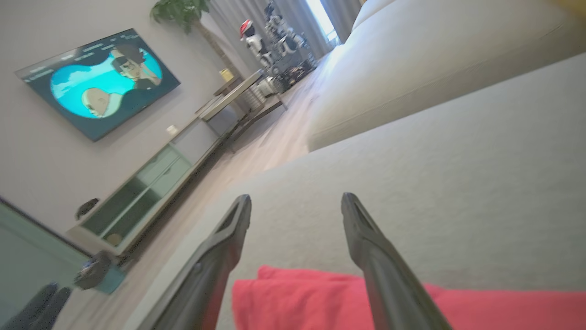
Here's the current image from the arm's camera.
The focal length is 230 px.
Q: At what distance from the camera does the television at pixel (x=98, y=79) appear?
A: 204.6 centimeters
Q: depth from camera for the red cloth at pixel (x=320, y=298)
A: 13.6 centimeters
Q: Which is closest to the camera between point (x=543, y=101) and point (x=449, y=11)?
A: point (x=543, y=101)
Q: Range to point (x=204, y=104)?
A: 280.6 centimeters
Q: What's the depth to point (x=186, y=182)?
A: 238.2 centimeters
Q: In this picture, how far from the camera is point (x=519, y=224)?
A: 13.4 centimeters
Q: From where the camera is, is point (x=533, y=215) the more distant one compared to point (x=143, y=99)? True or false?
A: false
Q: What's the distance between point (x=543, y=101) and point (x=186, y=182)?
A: 258.3 centimeters
